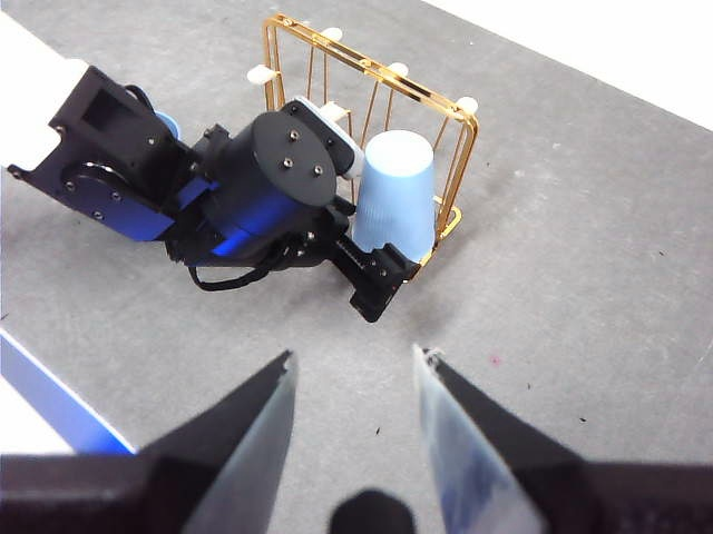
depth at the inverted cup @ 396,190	39 cm
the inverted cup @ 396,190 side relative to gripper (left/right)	right
